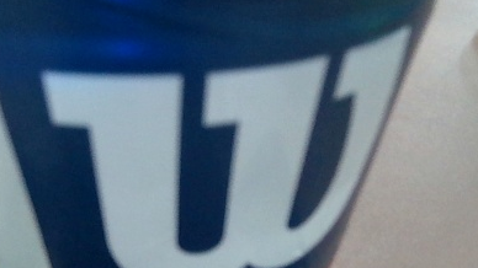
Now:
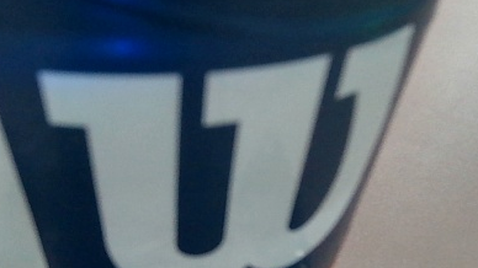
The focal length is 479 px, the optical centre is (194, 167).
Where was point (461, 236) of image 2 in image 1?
[451, 225]
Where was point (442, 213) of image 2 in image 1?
[432, 202]
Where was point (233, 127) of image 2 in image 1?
moved
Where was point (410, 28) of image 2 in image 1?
on the gripper
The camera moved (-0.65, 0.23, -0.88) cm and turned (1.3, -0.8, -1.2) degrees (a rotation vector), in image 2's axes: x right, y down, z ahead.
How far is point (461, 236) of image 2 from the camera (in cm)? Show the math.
Same point in image 1: (451, 225)
Lens distortion: small
With the camera's turn undone = (451, 225) rotated by (-1.3, 0.8, 1.2) degrees = (459, 242)
Parallax in y = 242 - 236 = 6 px, too small to triangulate
Depth by eye ≈ 29.3 cm
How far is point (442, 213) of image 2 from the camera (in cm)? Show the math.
Same point in image 1: (432, 202)
Lens distortion: small
With the camera's turn undone = (432, 202) rotated by (-1.3, 0.8, 1.2) degrees = (440, 218)
Parallax in y = 218 - 213 = 5 px, too small to triangulate
Depth by eye ≈ 30.8 cm
